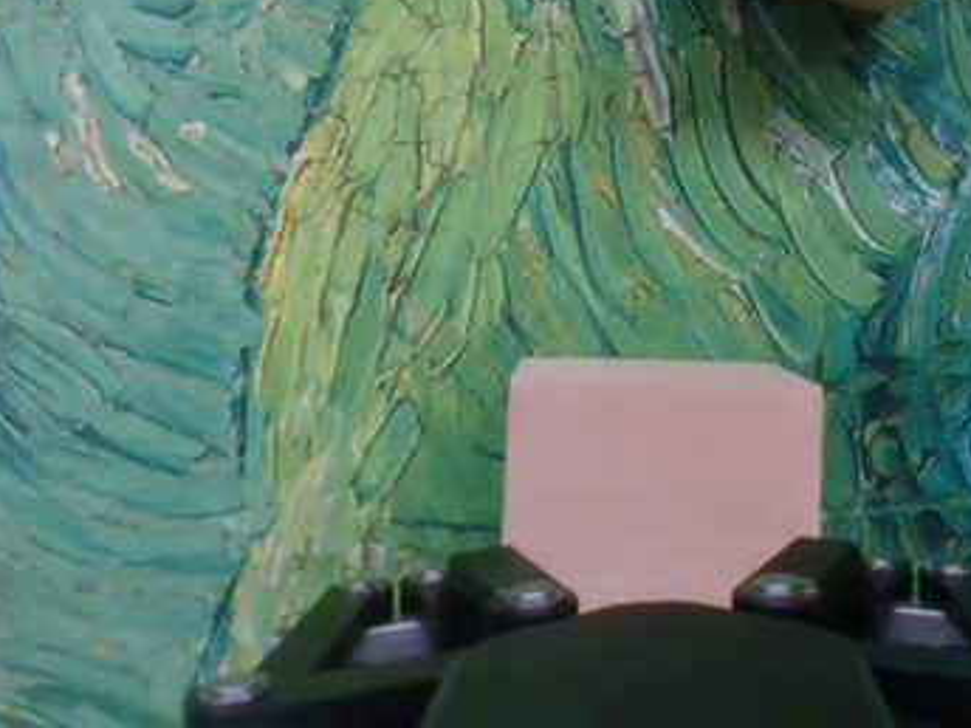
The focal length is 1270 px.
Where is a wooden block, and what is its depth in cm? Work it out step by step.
Location: (659, 447)
Endpoints: (507, 482), (820, 489)
Size in pixels = sqrt((820 - 507)^2 + (489 - 482)^2) = 313 px
True size ≈ 6.0 cm
Depth = focal length * true size / size in pixels = 1270 * 6.0 / 313 = 24.3 cm
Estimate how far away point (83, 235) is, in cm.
28.7
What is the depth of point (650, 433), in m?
0.24
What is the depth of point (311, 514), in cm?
28.9
